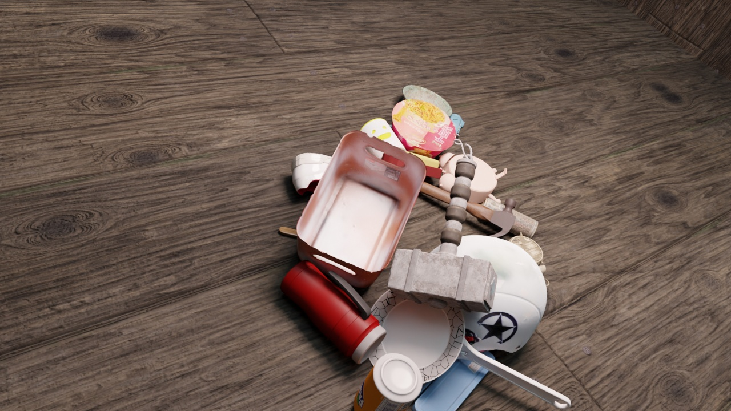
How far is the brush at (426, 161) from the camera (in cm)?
125.7
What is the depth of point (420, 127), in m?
1.330
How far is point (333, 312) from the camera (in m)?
0.899
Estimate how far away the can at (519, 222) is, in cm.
126.8
